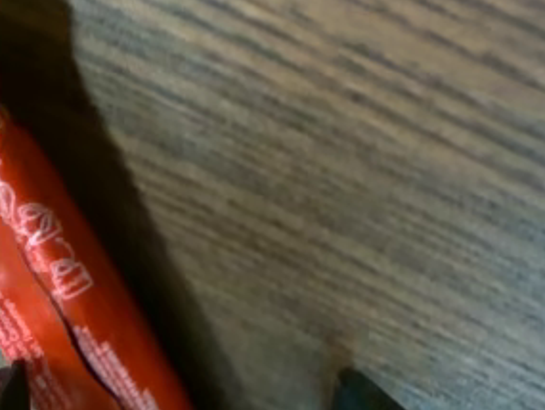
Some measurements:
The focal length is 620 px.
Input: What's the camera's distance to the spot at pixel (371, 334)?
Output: 9.7cm from the camera.
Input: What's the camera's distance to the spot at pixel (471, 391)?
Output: 9.9cm from the camera.
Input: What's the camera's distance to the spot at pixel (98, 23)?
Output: 8.3cm from the camera.
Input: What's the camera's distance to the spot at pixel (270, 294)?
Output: 9.6cm from the camera.
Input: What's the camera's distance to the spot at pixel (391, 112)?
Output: 8.6cm from the camera.
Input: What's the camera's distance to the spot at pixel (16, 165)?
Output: 8.0cm from the camera.
